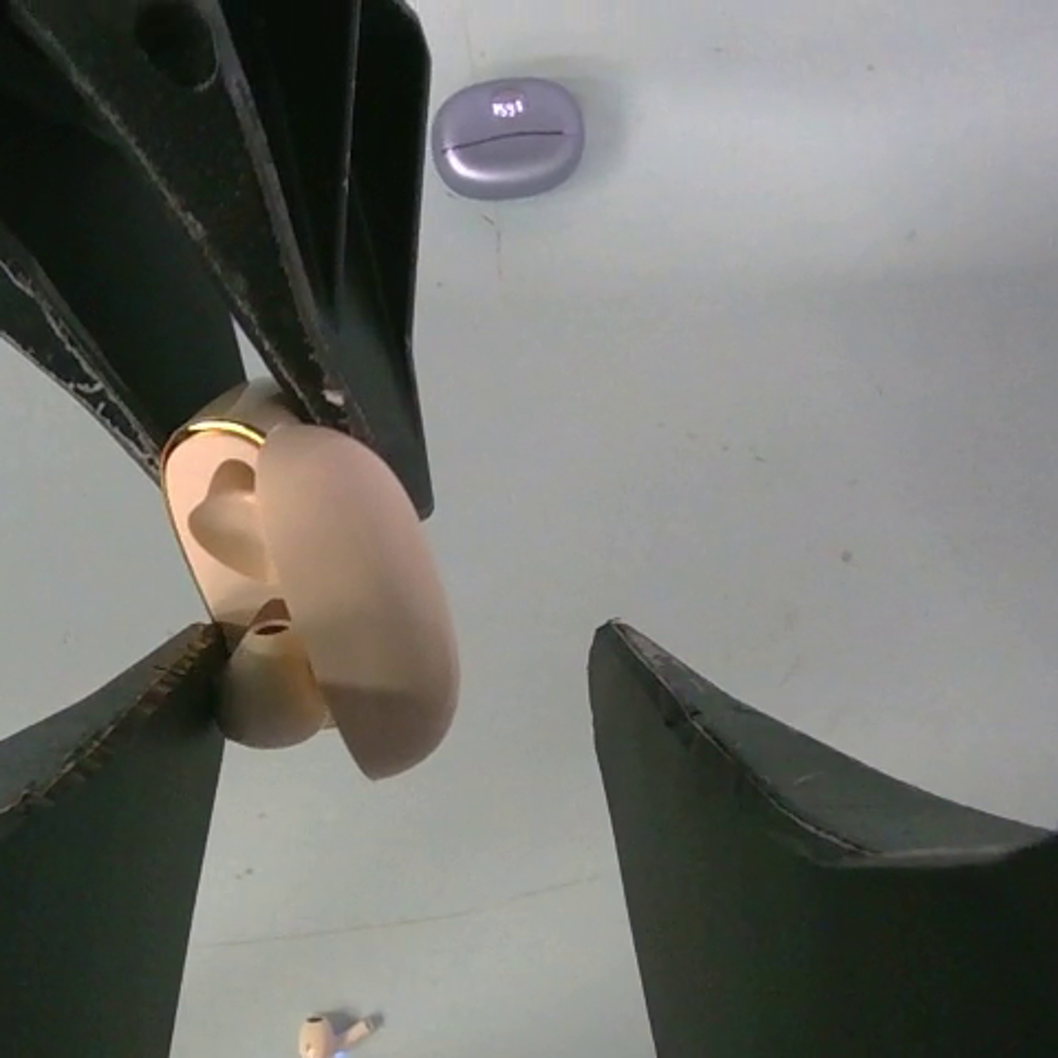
Prompt: What's the end-to-end length of the cream stemmed earbud at [292, 512]?
Response: around 57 millimeters

Prompt: Estimate how far from the lens the cream stemmed earbud at [292, 512] is.
Response: Estimated at 114 millimeters.

